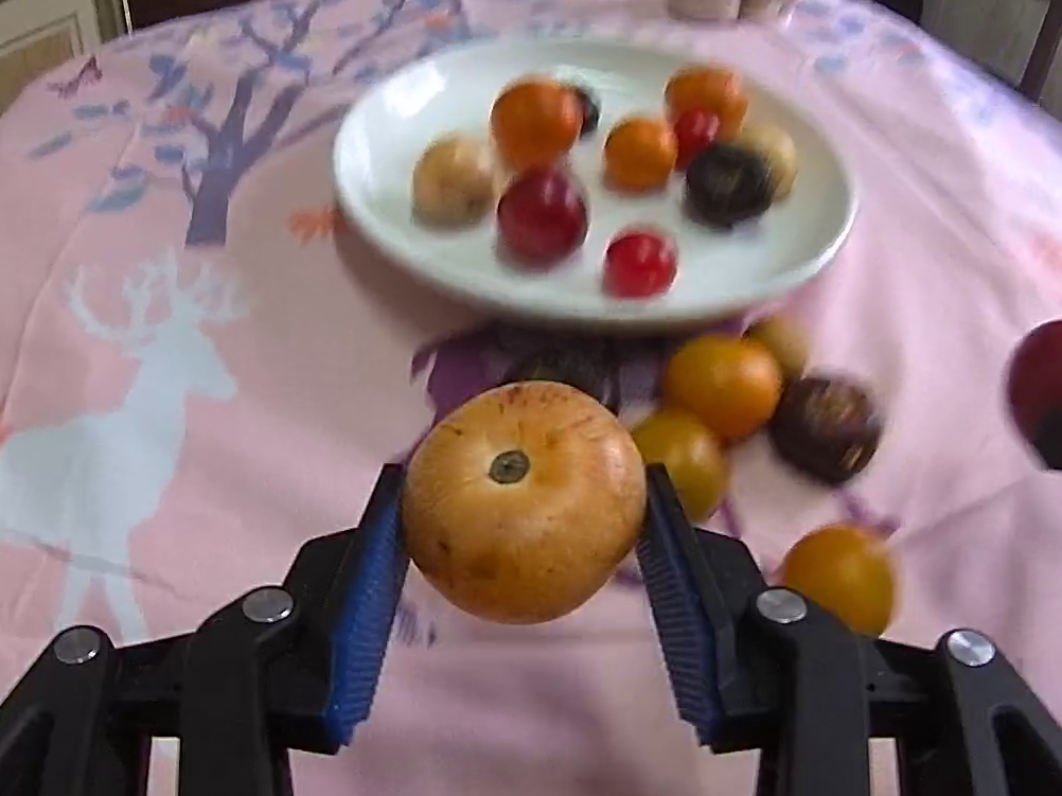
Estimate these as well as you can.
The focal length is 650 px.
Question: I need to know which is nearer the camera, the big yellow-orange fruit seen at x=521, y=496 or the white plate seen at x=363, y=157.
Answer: The big yellow-orange fruit.

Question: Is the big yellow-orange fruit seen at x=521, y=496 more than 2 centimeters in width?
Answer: Yes.

